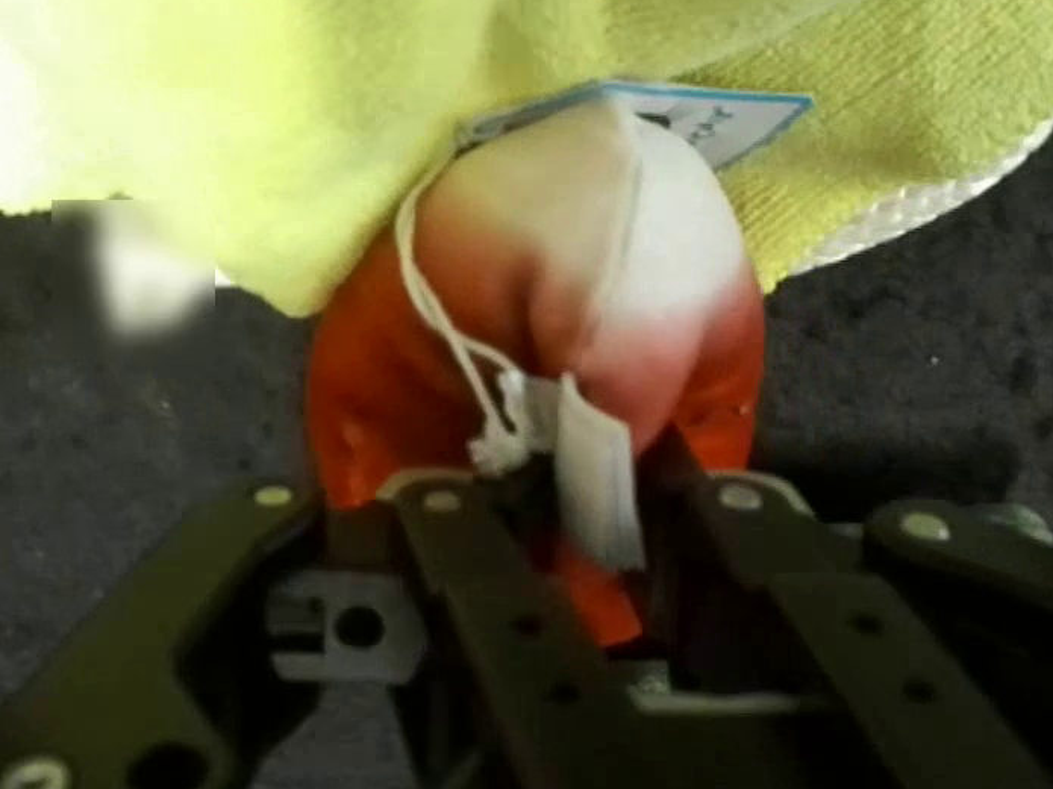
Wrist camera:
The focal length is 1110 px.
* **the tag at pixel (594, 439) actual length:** 2 cm
